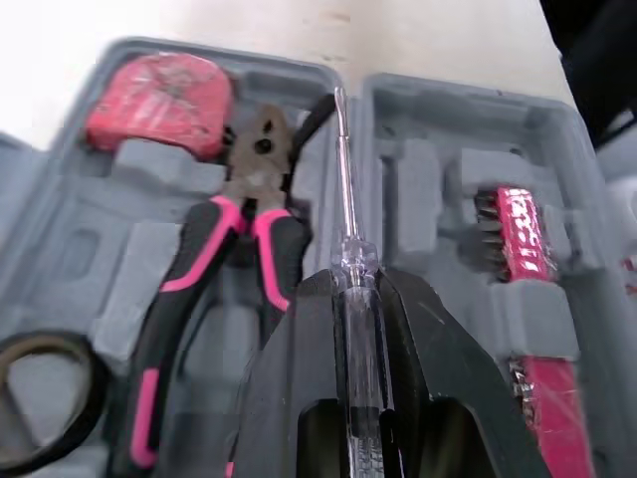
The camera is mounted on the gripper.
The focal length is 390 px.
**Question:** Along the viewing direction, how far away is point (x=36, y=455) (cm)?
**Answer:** 10.6

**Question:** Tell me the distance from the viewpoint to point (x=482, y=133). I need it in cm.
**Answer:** 19.9

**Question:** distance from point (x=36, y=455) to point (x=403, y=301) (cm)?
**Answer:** 10.9

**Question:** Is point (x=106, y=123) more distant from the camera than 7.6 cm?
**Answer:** Yep.

